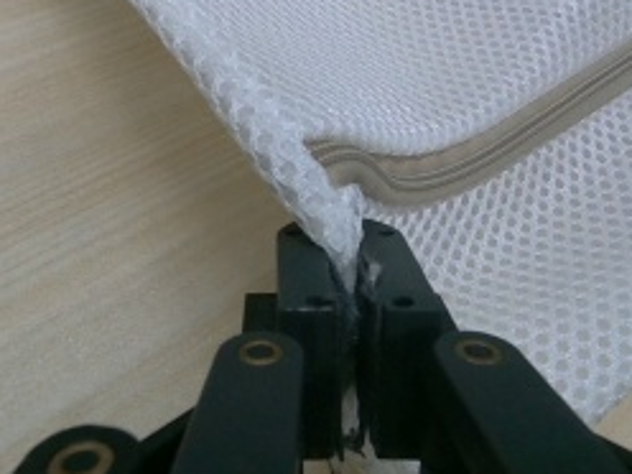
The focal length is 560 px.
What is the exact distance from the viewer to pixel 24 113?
0.14m

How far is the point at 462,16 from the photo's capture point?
178mm

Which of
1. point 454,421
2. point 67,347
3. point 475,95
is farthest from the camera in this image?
point 475,95

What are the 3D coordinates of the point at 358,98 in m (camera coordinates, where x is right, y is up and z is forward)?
(0.011, 0.038, 0.150)

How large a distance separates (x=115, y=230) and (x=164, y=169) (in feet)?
0.07

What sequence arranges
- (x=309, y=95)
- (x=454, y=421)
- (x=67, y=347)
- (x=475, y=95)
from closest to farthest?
(x=454, y=421), (x=67, y=347), (x=309, y=95), (x=475, y=95)

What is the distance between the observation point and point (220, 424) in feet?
0.19

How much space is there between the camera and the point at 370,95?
0.15m

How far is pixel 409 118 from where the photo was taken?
0.15 meters

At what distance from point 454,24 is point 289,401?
150 millimetres

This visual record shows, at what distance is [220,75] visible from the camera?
104 millimetres

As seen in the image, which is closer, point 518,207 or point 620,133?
point 518,207

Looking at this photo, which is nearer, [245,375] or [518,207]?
[245,375]

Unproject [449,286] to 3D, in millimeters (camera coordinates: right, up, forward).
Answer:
(30, -11, 128)

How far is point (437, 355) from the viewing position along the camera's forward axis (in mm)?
70

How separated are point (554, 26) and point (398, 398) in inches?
5.95

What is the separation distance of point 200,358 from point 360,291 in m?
0.05

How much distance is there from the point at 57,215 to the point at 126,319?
0.03 meters

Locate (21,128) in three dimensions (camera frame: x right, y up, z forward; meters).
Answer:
(-0.075, 0.027, 0.136)

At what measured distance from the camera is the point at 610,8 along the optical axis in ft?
0.62

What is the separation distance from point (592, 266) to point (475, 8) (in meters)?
0.09

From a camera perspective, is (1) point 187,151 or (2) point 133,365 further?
(1) point 187,151

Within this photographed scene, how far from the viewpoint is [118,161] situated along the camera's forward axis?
14.0 cm
